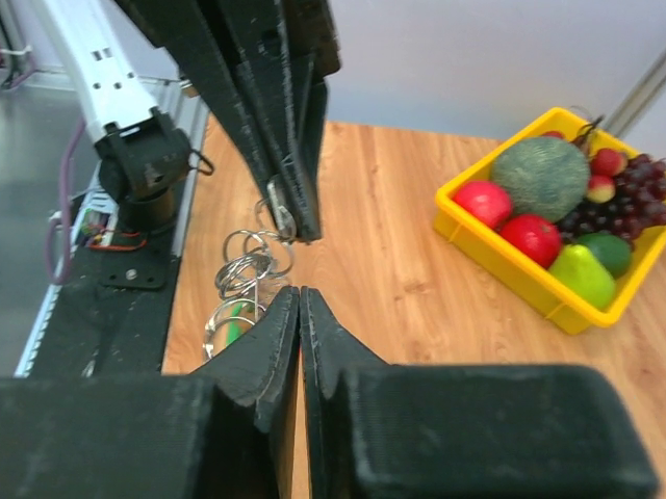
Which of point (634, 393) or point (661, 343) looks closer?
point (634, 393)

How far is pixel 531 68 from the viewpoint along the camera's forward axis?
2.445 feet

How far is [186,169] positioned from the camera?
17.90 inches

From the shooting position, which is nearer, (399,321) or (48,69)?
(399,321)

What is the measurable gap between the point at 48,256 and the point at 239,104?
0.418 m

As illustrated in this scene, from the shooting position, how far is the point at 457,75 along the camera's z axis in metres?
0.744

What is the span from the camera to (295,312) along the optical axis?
12.1 cm

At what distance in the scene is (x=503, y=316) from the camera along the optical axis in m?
0.557

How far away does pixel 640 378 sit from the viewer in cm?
53.9

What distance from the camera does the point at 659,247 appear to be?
1.940 feet

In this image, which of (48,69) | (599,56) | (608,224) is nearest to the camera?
(608,224)

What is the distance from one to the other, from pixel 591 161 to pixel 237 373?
2.221 feet

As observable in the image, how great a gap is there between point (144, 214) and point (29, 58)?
400 mm

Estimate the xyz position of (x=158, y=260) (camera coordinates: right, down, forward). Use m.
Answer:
(-0.199, 0.012, 0.497)

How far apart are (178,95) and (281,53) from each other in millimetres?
623

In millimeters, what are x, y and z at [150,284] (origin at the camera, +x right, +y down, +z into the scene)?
(-200, 38, 476)

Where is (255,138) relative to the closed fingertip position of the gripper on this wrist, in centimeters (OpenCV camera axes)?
(-1.4, -6.0, 2.1)

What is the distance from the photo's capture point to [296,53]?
186 mm

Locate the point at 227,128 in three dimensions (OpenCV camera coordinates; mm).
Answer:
(-41, -47, 169)

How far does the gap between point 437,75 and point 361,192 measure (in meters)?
0.261

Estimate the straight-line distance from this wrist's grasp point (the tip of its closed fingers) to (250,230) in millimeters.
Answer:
424

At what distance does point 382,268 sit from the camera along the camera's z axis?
0.566 m

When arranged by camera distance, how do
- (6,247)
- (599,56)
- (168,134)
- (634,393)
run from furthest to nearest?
(599,56) → (634,393) → (6,247) → (168,134)

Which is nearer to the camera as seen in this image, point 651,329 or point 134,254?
point 134,254

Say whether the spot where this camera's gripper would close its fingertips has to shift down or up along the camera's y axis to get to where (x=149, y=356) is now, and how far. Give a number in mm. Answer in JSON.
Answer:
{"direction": "down", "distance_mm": 89}

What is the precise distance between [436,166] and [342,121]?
0.191 metres

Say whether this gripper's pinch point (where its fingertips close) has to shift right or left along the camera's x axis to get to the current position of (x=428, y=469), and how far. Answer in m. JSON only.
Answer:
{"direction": "right", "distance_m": 0.022}
